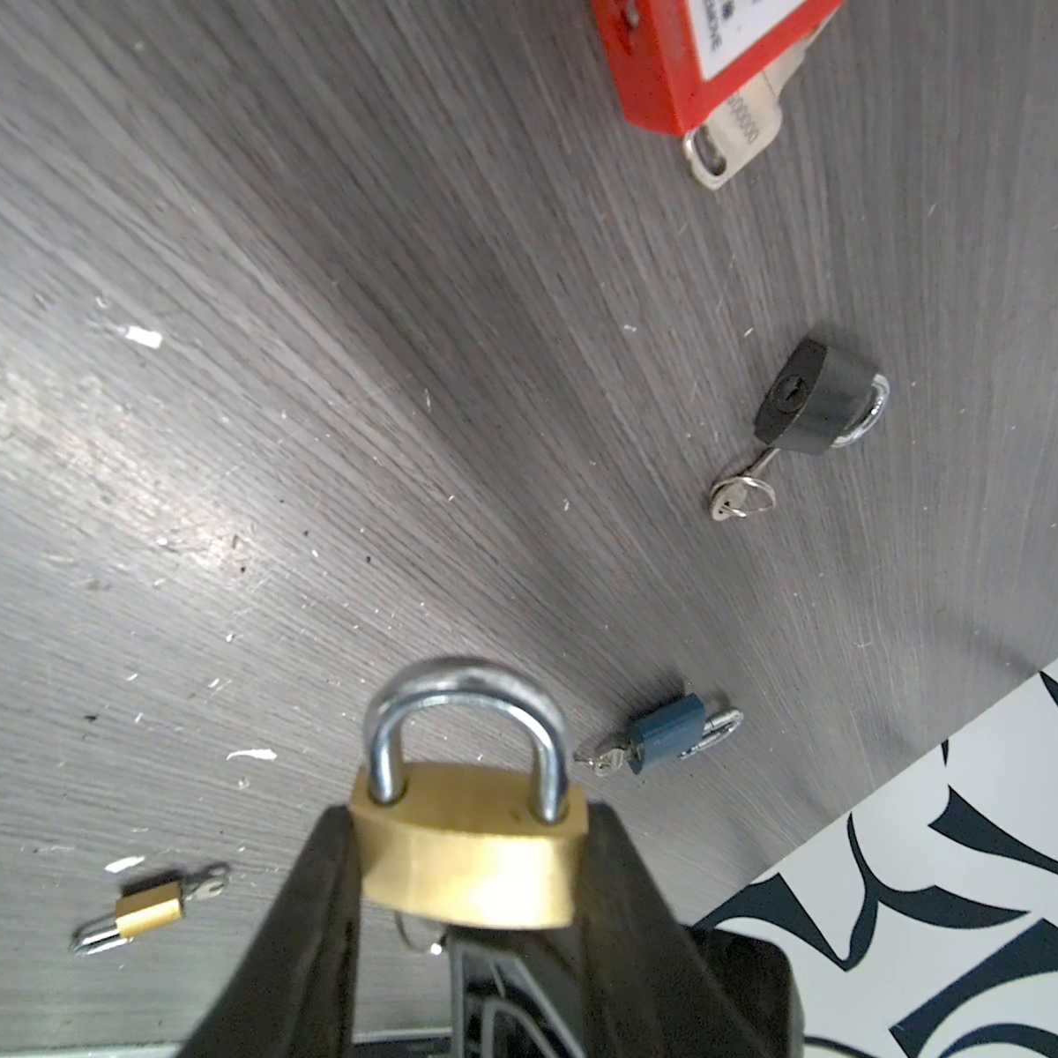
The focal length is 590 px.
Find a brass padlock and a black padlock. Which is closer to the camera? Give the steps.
Brass padlock: pixel (473, 835), depth: about 8.2 cm
Black padlock: pixel (825, 398), depth: about 18.3 cm
Comparison: 8.2 < 18.3
Closer: brass padlock
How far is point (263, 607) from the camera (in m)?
0.163
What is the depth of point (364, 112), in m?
0.108
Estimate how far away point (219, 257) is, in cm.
11.2
